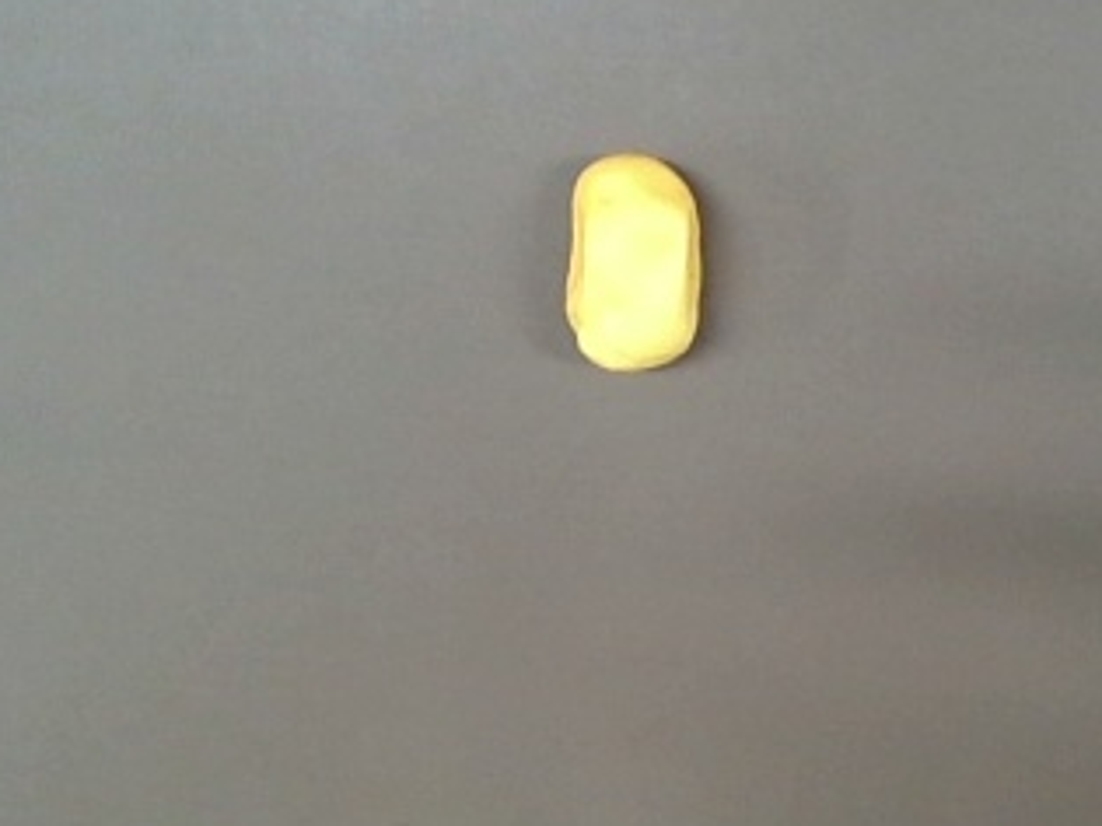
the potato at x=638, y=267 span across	0.06m
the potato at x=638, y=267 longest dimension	0.09m
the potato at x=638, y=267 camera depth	0.57m
